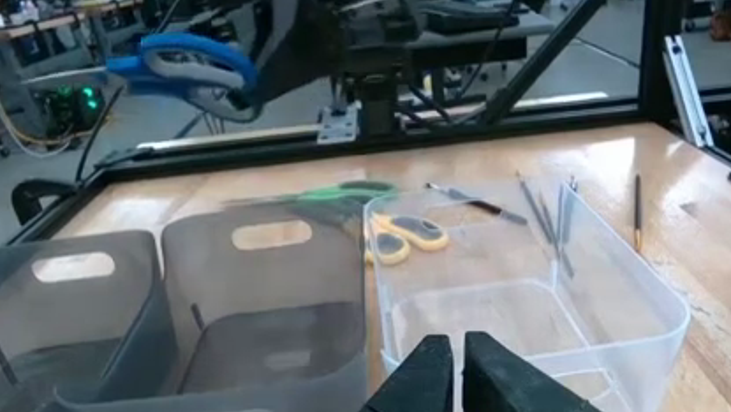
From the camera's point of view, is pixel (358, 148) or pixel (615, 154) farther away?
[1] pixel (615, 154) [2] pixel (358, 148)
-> 2
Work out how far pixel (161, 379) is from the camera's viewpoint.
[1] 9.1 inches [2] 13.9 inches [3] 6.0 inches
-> 2
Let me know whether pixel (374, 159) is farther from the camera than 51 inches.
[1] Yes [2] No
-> 2
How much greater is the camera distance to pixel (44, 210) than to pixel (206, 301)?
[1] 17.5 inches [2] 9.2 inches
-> 2
